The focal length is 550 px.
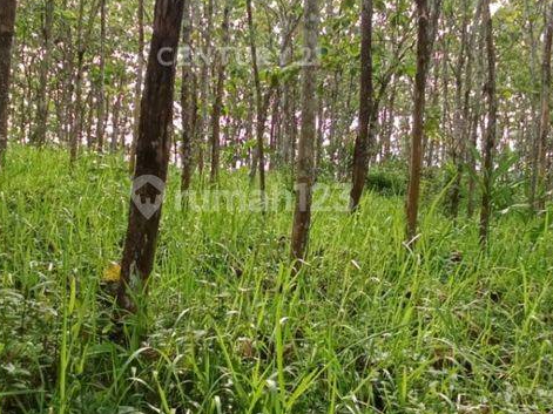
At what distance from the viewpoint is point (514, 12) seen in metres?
7.99

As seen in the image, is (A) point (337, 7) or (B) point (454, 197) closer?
(B) point (454, 197)

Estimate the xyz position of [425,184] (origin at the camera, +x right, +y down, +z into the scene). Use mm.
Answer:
(2601, -394, 9828)

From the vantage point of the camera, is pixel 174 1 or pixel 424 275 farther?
pixel 424 275

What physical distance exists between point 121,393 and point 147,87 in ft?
3.88

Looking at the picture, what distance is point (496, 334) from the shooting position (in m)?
3.04

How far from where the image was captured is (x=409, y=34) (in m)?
5.90

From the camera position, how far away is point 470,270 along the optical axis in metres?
3.67

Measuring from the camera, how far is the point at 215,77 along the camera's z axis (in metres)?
11.1

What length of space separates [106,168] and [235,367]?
3457mm

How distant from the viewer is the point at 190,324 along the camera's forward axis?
2.30 m

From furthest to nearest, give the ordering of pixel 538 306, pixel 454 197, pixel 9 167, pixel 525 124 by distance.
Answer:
pixel 525 124 > pixel 454 197 > pixel 9 167 > pixel 538 306

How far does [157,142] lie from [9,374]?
3.36ft

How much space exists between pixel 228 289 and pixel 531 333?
155 cm

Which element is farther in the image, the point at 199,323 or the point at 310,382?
the point at 199,323

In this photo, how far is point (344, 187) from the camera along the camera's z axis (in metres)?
7.68

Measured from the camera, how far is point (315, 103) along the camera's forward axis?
331cm

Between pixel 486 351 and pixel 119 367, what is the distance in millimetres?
1669

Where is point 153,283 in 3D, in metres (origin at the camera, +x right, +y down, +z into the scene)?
(-0.61, 0.38, 2.69)

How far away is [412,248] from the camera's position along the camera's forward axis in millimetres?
3868

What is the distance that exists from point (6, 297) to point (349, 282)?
1796 mm

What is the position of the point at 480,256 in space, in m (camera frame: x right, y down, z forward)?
(1.39, 0.34, 3.86)

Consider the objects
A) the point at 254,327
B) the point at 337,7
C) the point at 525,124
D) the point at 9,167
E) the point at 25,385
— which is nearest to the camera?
the point at 25,385
